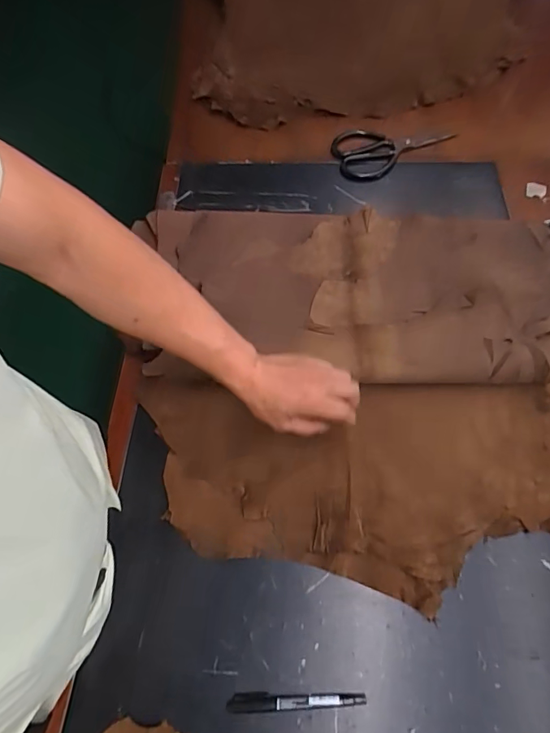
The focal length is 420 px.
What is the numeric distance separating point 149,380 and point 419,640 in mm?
448

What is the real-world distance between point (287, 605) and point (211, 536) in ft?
0.381

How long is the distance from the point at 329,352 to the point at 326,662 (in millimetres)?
356

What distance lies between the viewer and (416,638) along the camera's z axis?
46.3cm

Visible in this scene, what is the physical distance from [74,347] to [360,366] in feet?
1.129

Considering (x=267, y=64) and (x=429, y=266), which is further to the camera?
(x=267, y=64)

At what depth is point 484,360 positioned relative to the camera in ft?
1.832

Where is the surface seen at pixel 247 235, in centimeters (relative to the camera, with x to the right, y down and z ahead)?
(-4.1, -20.0, 64.4)

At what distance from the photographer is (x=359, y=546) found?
19.50 inches

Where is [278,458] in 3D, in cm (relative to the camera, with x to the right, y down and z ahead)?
(0.6, 11.5, 53.6)

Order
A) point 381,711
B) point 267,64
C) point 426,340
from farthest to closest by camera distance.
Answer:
point 267,64, point 426,340, point 381,711

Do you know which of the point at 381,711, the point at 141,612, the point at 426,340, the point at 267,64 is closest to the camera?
the point at 381,711

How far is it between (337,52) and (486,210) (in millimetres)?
534

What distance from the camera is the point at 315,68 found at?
0.976 meters

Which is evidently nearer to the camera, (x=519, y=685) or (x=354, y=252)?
(x=519, y=685)

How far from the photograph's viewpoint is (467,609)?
474 millimetres

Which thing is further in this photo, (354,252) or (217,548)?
(354,252)

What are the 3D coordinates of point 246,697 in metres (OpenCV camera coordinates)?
(-0.029, 0.342, 0.446)

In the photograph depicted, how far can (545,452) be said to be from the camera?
1.761 feet

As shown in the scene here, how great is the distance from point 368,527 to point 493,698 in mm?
207

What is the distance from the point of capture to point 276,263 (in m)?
0.615

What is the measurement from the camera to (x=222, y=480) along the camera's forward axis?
0.536 m

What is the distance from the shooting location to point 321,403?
46.2 cm
